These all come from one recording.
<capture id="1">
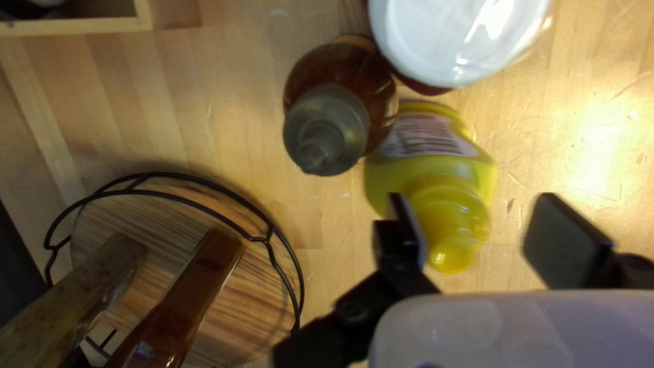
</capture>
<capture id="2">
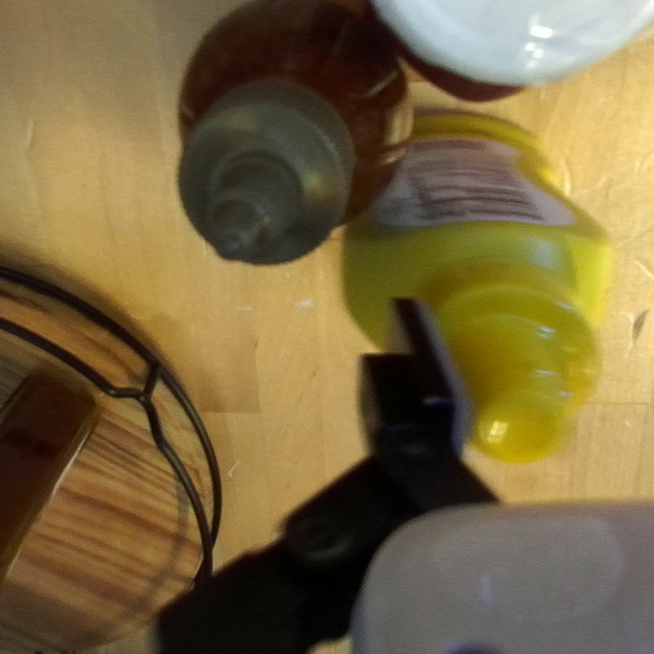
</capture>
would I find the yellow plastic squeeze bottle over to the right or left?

Right.

